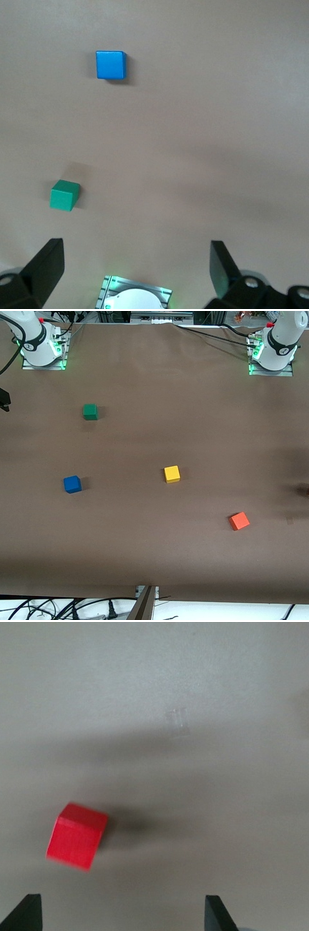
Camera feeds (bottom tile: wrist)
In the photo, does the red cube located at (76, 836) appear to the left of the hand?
Yes
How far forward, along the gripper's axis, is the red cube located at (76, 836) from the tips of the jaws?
Measured along the approach axis, the fingertips are short of the red cube located at (76, 836) by 0.126 meters.
